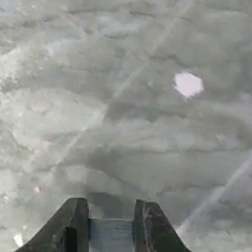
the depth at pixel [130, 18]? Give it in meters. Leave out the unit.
0.135

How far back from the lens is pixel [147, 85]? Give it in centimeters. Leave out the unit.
14.3

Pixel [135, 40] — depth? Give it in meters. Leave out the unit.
0.138

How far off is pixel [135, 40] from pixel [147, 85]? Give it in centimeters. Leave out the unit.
1.2

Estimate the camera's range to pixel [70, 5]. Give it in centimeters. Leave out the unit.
13.4

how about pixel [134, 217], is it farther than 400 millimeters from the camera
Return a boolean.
False

